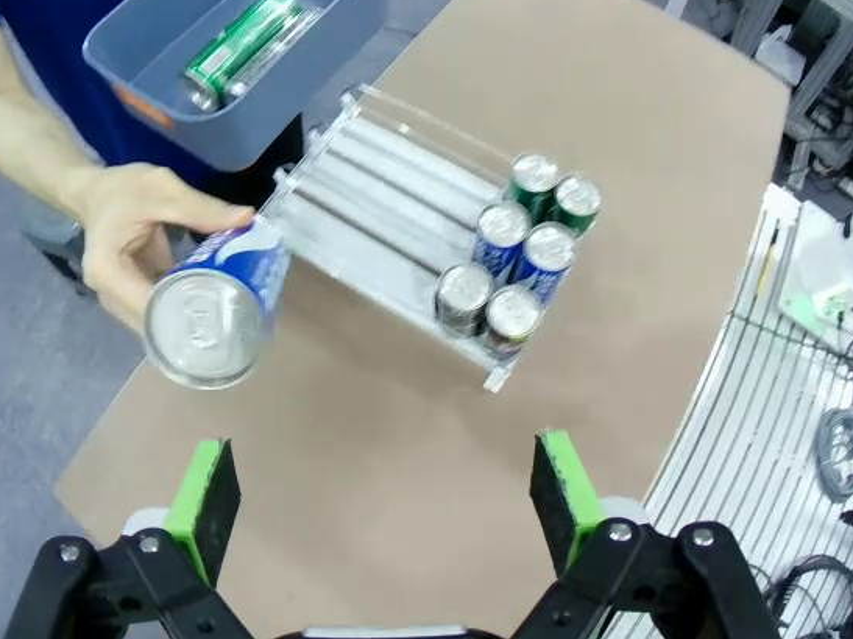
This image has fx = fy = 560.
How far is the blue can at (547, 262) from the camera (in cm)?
56.0
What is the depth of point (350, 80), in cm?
198.7
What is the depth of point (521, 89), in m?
0.790
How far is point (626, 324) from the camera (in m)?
0.648
